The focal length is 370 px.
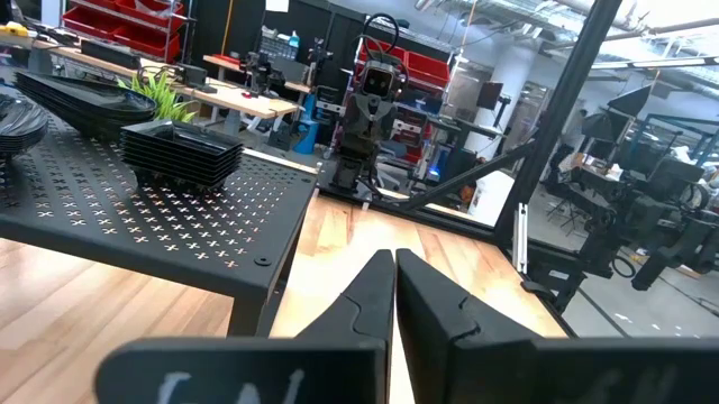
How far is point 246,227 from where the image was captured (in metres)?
0.24

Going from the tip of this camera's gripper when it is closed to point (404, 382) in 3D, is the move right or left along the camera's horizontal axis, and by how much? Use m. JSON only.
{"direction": "right", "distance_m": 0.030}

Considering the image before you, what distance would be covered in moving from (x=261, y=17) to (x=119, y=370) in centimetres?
365.5

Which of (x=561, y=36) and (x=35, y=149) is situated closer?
(x=35, y=149)

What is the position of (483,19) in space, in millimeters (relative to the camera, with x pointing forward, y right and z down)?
(3545, 1191, -1829)

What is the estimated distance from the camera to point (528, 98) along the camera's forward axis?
3.47m

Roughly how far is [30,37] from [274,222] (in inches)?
92.85

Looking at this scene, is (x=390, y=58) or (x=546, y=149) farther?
(x=546, y=149)

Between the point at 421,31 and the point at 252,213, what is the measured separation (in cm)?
377.6

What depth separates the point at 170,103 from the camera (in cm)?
49.7

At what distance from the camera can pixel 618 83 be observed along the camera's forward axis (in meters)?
3.73

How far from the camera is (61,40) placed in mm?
1971

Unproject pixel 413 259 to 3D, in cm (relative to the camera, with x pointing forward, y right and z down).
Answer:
(9.5, 1.3, 1.4)

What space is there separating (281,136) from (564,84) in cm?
208.4

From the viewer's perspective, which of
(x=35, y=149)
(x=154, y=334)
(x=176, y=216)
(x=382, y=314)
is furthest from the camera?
(x=154, y=334)

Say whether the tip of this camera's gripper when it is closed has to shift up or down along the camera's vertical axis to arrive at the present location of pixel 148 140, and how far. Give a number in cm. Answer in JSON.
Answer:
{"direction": "up", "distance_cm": 6.0}

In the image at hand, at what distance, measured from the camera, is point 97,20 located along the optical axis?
9.623 feet

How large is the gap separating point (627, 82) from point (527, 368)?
472.1 cm

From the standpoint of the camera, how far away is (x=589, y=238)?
85.5 centimetres

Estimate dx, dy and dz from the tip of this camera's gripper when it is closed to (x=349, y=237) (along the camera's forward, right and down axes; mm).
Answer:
(490, -31, 33)

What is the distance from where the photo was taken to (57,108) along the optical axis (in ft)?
0.93

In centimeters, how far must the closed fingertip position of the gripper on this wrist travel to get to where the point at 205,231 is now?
14.7

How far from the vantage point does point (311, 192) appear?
1.113 feet

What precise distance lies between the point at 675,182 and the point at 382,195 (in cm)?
59.8

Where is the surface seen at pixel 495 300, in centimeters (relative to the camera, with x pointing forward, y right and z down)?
(55.8, 20.6, 14.6)

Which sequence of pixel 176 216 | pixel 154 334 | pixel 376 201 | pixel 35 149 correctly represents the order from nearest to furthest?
pixel 176 216 → pixel 35 149 → pixel 154 334 → pixel 376 201

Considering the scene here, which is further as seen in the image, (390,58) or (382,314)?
(390,58)
